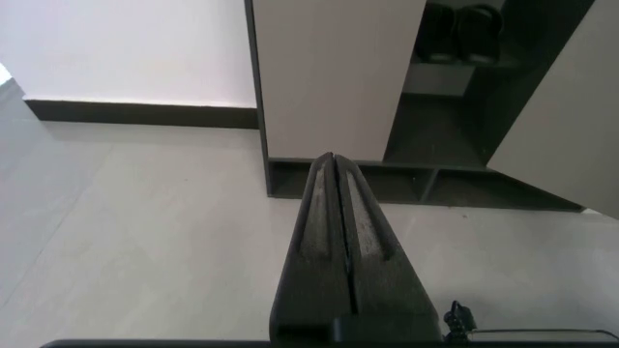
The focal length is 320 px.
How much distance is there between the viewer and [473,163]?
511 millimetres

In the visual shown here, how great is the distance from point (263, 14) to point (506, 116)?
37.7 cm

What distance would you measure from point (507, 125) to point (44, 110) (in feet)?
2.989

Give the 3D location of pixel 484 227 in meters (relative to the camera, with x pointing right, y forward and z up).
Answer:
(0.323, 0.569, -0.093)

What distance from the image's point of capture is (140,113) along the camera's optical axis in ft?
2.256

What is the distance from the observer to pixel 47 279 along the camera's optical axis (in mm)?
473

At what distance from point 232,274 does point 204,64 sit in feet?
1.305

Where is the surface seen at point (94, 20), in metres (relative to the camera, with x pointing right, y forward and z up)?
(-0.376, 0.552, 0.276)

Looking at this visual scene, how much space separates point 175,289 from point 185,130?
360mm

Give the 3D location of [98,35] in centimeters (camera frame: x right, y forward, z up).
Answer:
(-38.2, 57.0, 25.9)

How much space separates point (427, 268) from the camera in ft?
1.675

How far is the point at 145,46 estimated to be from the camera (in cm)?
58.5

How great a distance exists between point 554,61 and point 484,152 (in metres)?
0.175

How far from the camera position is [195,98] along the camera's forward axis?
2.188 feet

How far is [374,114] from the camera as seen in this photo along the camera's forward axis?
43.9 cm

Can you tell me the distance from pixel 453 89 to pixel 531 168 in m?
0.222

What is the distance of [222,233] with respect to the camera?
536 mm

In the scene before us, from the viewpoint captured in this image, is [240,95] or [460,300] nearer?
[460,300]

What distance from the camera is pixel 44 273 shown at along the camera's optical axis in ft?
1.577

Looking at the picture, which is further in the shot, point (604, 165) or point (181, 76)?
point (181, 76)

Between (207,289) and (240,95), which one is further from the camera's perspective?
(240,95)
